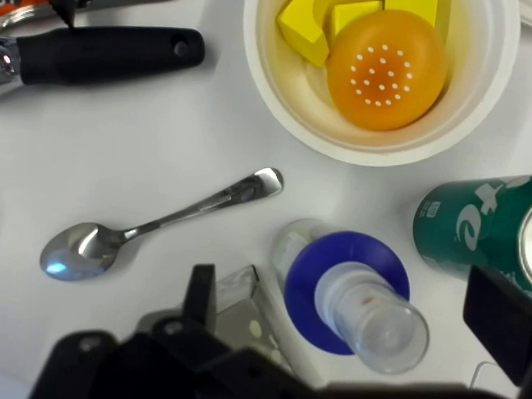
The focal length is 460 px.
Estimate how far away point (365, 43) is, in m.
0.28
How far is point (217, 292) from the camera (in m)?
0.26
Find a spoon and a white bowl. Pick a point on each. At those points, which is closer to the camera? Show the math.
Spoon: pixel (78, 255), depth ≈ 31.8 cm
White bowl: pixel (484, 19), depth ≈ 27.4 cm
Depths: 27.4 < 31.8
Answer: white bowl
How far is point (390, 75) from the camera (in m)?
0.28
